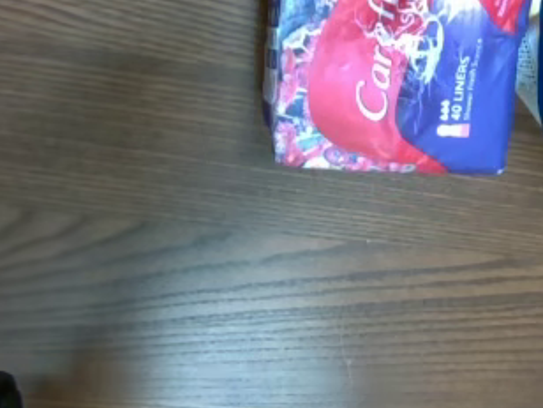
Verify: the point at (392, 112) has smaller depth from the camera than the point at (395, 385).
yes
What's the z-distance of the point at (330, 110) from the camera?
around 10.3 inches
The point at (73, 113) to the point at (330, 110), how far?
around 5.6 inches
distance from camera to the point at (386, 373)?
around 14.6 inches
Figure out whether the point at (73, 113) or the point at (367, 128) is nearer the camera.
the point at (367, 128)
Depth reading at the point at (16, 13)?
around 11.7 inches
